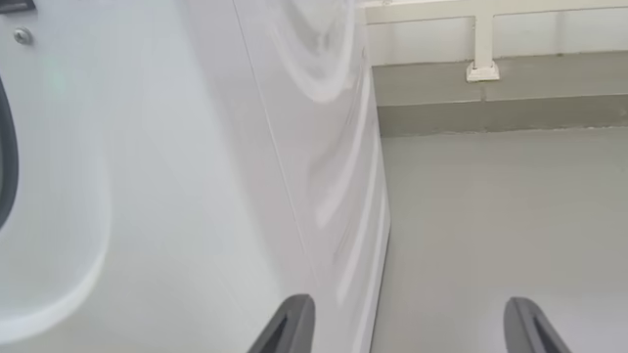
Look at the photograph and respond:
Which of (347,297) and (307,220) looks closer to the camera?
(307,220)

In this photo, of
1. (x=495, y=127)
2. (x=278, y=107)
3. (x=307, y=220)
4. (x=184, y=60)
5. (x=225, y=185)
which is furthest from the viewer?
(x=495, y=127)

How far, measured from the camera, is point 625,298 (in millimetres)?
526

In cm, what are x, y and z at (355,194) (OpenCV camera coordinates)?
(4.5, 1.9, 50.0)

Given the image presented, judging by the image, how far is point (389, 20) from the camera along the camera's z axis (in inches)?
36.69

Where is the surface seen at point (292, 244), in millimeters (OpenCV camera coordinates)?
(-13, 46, 322)

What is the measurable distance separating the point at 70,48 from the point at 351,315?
32.7 centimetres

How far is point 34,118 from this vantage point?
0.955ft

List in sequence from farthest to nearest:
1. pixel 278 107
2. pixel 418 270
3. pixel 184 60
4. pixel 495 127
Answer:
pixel 495 127 → pixel 418 270 → pixel 278 107 → pixel 184 60

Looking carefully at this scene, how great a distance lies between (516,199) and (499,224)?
0.231ft

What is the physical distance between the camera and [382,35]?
1079mm

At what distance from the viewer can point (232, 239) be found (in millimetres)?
282

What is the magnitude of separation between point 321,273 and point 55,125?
200 mm

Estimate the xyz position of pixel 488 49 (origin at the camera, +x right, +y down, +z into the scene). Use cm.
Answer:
(35.0, -25.5, 94.1)

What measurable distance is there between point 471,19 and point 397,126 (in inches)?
10.85

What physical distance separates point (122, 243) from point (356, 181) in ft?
0.867

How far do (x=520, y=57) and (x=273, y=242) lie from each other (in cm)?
95.5

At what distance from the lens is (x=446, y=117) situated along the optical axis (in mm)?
944

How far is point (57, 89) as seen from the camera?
10.84 inches

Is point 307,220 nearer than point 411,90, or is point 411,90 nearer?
point 307,220

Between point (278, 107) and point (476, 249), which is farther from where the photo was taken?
point (476, 249)

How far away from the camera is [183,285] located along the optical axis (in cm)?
31.3

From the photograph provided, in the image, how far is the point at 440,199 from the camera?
0.784 meters
